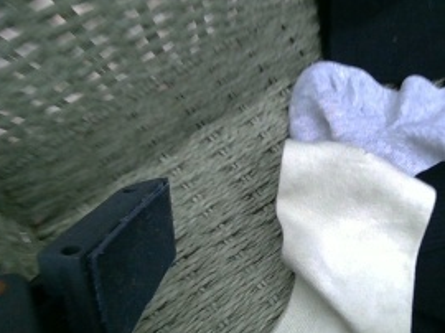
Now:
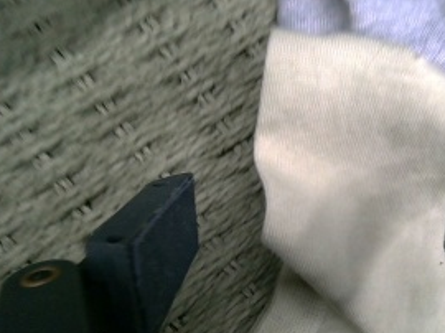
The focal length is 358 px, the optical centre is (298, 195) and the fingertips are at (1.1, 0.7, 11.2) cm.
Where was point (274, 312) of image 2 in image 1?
[289, 312]
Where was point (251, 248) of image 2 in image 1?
[274, 272]
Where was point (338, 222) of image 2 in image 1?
[328, 249]
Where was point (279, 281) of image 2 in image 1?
[293, 291]
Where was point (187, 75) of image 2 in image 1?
[235, 164]
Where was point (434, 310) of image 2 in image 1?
[394, 309]
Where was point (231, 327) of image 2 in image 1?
[261, 325]
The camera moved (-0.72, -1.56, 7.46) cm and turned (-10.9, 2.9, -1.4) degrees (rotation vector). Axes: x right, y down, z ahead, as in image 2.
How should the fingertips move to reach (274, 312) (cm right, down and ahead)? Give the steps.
Same point in image 1: (289, 312)
Lens distortion: small
Corrected for the turn = (289, 312) rotated by (10.9, -2.9, 1.4) degrees = (270, 240)
Parallax in y = 240 - 312 = -72 px
Pixels from centre = 240 - 195 = 45 px
Depth = (focal length * move down - pixels from centre * move ahead) / parallax = (358 * (-1.56) - 45 * 7.46) / (-72) = (-558.48 - 335.7) / (-72) = -894.18 / (-72) = 12.4 cm
Right of the camera = (x - centre x) * depth / focal length = (274 - 298) * 12.4 / 358 = -0.8 cm
Down from the camera = (y - centre y) * depth / focal length = (312 - 195) * 12.4 / 358 = 4.1 cm
From the fingertips = (right, down, depth) - fingertips = (-0.8, 4.1, 12.4) - (1.1, 0.7, 11.2) = (-1.9, 3.4, 1.2) cm
Would the fingertips close on that exact spot? no
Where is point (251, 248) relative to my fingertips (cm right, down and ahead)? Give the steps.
Same point in image 1: (274, 272)
Lens distortion: small
Corrected for the turn = (274, 272) rotated by (10.9, -2.9, 1.4) degrees = (255, 202)
Parallax in y = 202 - 248 = -46 px
Pixels from centre = 202 - 195 = 7 px
Depth = (focal length * move down - pixels from centre * move ahead) / parallax = (358 * (-1.56) - 7 * 7.46) / (-46) = (-558.48 - 52.22) / (-46) = -610.7 / (-46) = 13.3 cm
Right of the camera = (x - centre x) * depth / focal length = (251 - 298) * 13.3 / 358 = -1.7 cm
Down from the camera = (y - centre y) * depth / focal length = (248 - 195) * 13.3 / 358 = 2.0 cm
From the fingertips = (right, down, depth) - fingertips = (-1.7, 2.0, 13.3) - (1.1, 0.7, 11.2) = (-2.8, 1.3, 2.1) cm
Would the fingertips close on that exact spot? no
